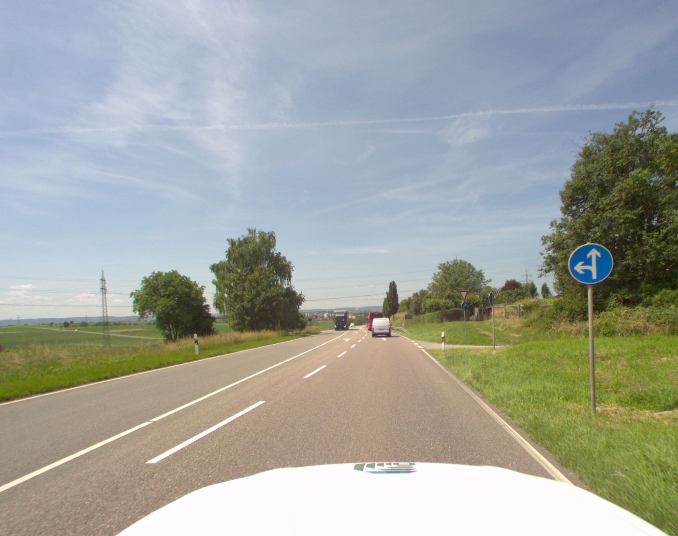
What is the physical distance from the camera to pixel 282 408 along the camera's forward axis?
21.9 feet

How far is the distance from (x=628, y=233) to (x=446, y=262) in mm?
55212

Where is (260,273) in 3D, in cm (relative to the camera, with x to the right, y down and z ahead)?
(-899, 83, 4617)

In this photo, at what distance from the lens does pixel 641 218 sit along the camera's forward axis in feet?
66.1

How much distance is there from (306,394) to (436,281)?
236 ft

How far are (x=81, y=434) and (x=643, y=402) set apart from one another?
8840mm

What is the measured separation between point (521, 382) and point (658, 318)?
568 inches

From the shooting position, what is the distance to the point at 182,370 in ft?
44.2

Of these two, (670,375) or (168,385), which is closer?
(670,375)

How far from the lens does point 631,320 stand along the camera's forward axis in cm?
1624

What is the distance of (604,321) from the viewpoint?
17073 mm

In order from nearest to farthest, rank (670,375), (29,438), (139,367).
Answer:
1. (29,438)
2. (670,375)
3. (139,367)

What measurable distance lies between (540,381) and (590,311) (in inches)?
665

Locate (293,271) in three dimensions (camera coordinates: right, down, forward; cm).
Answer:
(-634, 63, 5571)

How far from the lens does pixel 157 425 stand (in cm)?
588

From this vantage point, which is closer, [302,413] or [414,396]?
[302,413]

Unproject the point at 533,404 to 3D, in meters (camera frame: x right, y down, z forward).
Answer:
(3.24, 2.21, 5.77)

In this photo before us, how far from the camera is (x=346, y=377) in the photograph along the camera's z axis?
1040cm

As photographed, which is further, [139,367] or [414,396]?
[139,367]

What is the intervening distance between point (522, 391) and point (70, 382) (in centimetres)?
1113

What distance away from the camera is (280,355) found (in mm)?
18607

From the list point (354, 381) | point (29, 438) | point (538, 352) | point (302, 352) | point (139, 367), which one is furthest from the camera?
point (302, 352)

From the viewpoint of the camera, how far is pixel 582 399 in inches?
233
